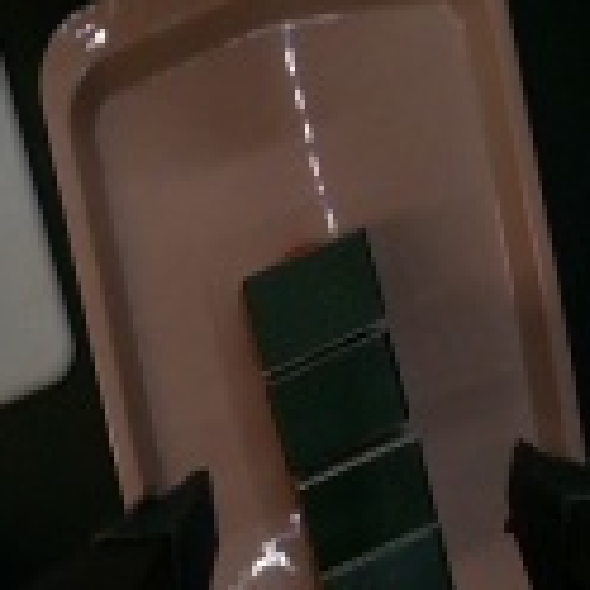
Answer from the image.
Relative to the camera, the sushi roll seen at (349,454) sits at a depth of 22 centimetres.
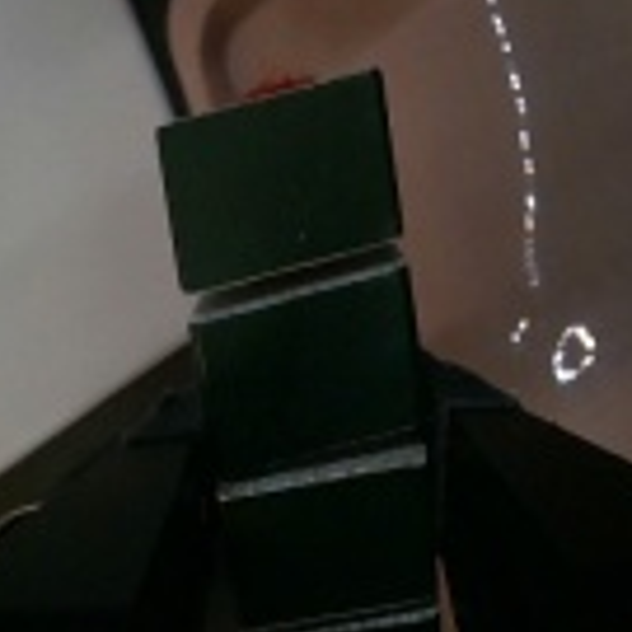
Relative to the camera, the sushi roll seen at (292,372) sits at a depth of 11 centimetres.
